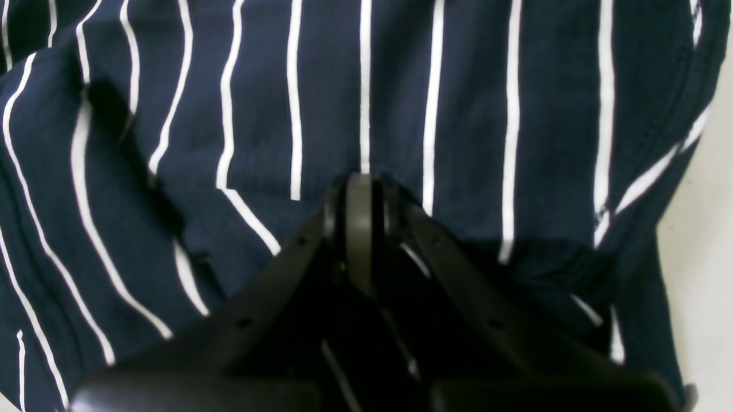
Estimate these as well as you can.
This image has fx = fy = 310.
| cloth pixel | column 469, row 114 |
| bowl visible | N |
